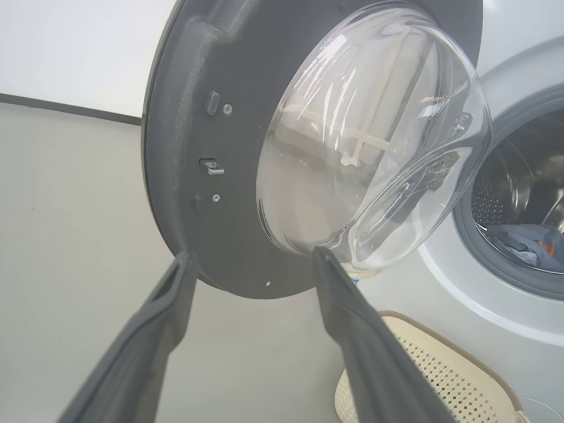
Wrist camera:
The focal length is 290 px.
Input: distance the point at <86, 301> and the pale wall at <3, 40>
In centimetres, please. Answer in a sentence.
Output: I'd say 132.0 cm.
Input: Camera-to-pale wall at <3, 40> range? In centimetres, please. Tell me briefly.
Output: 107.2 cm.
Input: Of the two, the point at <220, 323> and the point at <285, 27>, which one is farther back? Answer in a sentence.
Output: That would be the point at <220, 323>.
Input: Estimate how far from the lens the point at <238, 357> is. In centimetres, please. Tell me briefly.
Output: Somewhere near 56.7 cm.
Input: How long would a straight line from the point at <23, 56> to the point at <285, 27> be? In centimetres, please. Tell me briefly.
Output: Close to 156.6 cm.
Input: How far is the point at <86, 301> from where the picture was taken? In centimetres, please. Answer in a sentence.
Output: It's roughly 56.5 cm from the lens.
